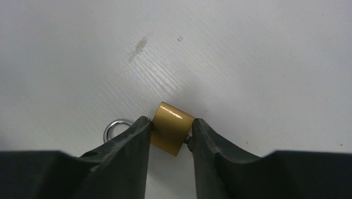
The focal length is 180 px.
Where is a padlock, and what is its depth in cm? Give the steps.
Location: (171, 128)
Endpoints: (159, 147), (179, 109)
Apparent span = √((179 − 159)² + (147 − 109)²) = 43 px
True span ≈ 3.5 cm
Depth = focal length × true span ÷ apparent span = 180 × 3.5 ÷ 43 = 14.7 cm
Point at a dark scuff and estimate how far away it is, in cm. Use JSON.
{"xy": [137, 49], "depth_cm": 16.0}
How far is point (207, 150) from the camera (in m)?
0.08
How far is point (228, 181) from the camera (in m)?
0.05
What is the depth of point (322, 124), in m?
0.16
